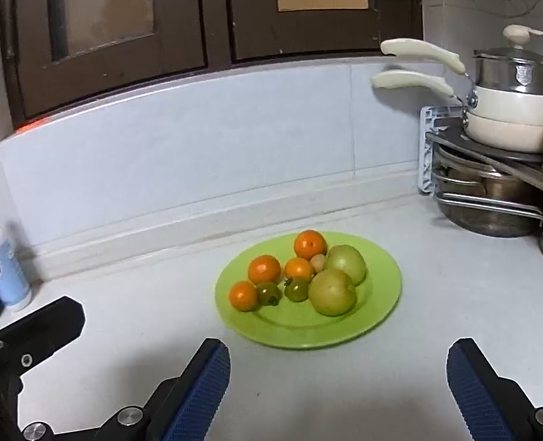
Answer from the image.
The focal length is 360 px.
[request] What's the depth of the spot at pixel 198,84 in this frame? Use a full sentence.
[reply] The z-distance from the camera to the spot at pixel 198,84 is 50.8 cm.
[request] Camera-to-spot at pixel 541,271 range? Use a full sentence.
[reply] The distance between the lens and the spot at pixel 541,271 is 38.7 cm.
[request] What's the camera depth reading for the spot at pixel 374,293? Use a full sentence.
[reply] The z-distance from the camera to the spot at pixel 374,293 is 39.7 cm.
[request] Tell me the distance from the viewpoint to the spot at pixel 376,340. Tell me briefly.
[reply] The depth of the spot at pixel 376,340 is 34.8 cm.
